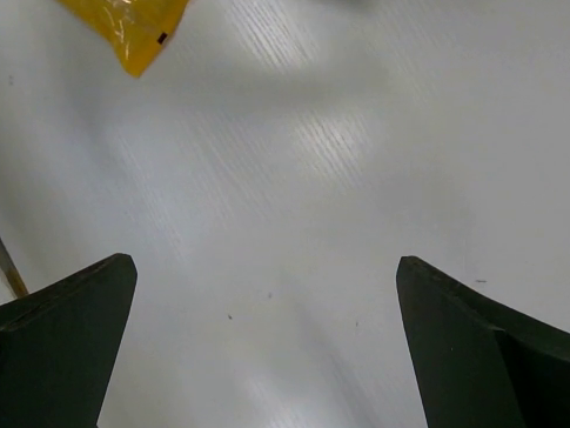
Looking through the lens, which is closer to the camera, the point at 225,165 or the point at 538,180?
the point at 538,180

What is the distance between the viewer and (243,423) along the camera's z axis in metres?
0.376

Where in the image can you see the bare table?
[283,198]

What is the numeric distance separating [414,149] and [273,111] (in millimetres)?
115

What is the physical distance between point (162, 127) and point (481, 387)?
0.348 meters

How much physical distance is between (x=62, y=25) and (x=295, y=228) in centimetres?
27.7

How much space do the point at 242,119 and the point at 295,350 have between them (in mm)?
191

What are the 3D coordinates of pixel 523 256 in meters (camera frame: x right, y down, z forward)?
(0.174, 0.031, 0.336)

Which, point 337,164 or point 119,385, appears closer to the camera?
point 337,164

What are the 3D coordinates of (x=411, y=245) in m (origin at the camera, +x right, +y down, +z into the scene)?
(0.096, 0.023, 0.351)

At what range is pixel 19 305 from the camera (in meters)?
0.099

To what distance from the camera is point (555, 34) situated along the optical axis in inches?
13.03

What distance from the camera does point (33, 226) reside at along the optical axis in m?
0.411

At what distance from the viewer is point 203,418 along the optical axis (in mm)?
383

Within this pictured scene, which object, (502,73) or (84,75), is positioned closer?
(502,73)

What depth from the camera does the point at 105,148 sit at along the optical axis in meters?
0.398

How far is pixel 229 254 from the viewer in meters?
0.377

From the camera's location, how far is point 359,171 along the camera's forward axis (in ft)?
1.174
